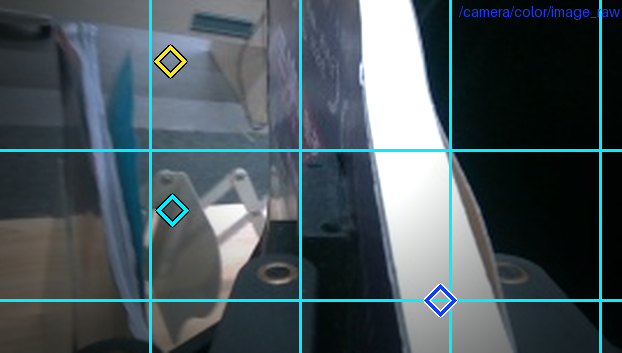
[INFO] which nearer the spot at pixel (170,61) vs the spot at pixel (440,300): The spot at pixel (440,300).
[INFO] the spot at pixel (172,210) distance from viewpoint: 0.424 metres.
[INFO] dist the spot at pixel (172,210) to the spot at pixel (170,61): 1.839 metres.
